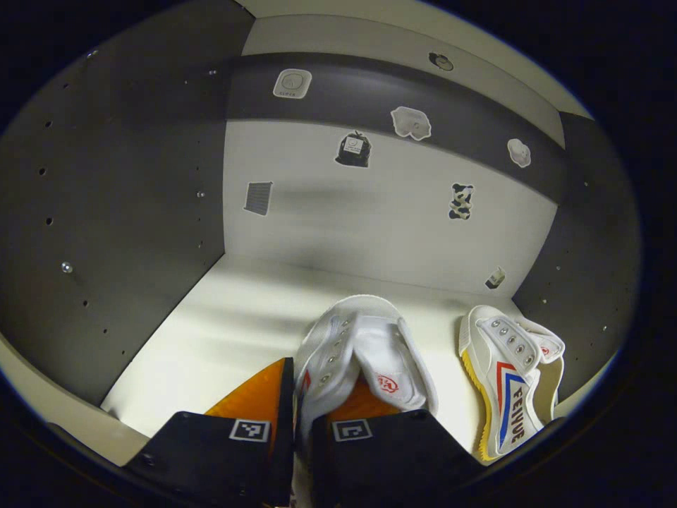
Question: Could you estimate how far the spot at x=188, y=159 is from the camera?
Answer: 0.16 m

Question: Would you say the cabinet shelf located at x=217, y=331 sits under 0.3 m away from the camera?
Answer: yes

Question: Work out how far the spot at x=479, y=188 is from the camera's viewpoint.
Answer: 0.24 m

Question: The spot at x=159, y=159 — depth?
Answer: 0.12 m

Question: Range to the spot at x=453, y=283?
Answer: 0.33 m

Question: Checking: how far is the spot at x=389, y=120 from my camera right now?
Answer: 0.21 m

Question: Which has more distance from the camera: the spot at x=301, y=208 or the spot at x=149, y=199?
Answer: the spot at x=301, y=208

